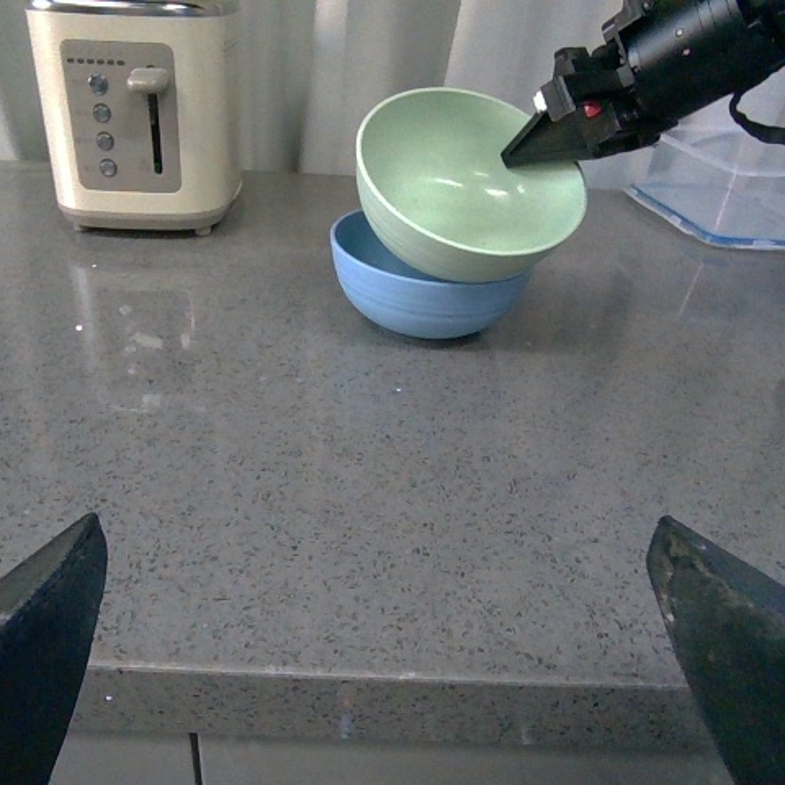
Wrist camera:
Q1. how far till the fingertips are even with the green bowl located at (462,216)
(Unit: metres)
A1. Still 0.369 m.

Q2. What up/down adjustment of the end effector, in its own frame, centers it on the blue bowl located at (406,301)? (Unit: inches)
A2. Move the gripper 2.9 in down.

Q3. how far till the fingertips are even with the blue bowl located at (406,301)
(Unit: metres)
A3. Still 0.287 m.

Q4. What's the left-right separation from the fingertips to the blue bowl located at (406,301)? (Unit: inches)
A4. 1.9 in right.

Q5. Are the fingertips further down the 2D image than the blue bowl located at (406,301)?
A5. Yes.

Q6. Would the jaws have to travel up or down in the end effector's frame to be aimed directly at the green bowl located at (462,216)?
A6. The gripper should go down.

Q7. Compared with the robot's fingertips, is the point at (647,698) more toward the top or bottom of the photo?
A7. The point at (647,698) is nearer the bottom of the photo than the robot's fingertips.

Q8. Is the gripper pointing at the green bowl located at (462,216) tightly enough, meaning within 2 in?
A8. no

